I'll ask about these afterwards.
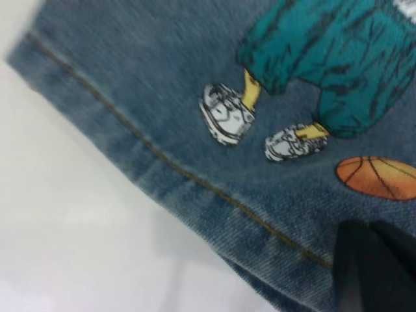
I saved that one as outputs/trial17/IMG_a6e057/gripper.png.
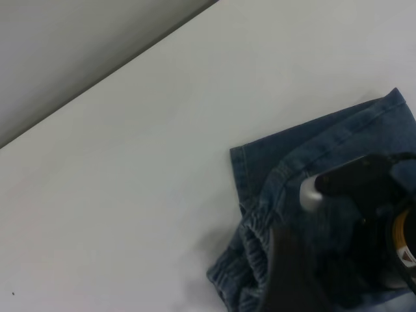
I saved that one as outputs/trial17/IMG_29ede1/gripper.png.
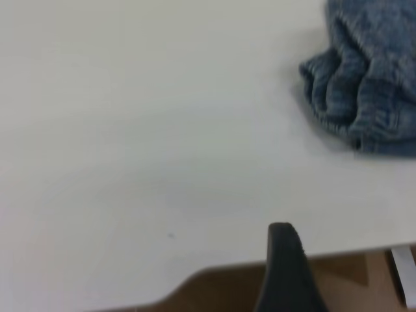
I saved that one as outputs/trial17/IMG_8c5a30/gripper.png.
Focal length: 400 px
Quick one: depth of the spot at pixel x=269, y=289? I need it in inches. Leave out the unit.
3.5
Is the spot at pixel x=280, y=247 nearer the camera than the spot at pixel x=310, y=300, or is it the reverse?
spot at pixel x=310, y=300
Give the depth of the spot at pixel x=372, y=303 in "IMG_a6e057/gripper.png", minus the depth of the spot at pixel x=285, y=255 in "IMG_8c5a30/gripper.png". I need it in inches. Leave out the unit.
-0.8
